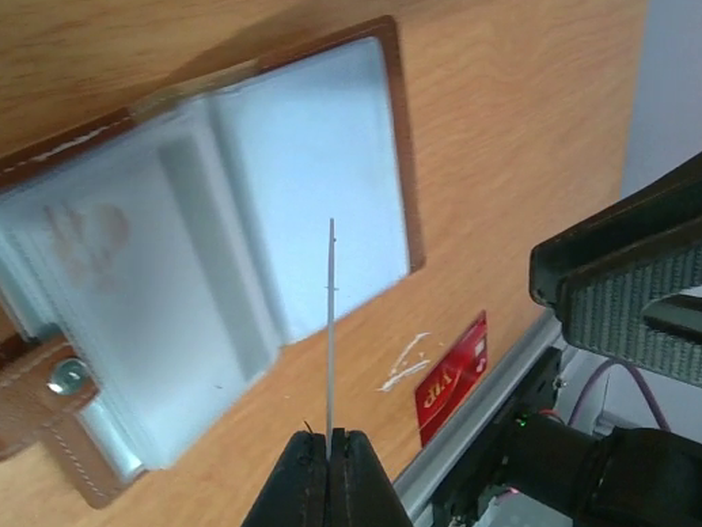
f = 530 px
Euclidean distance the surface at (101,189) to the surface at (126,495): 4.1 inches
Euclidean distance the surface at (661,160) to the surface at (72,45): 23.0 inches
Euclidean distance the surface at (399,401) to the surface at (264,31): 8.1 inches
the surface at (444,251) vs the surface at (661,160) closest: The surface at (444,251)
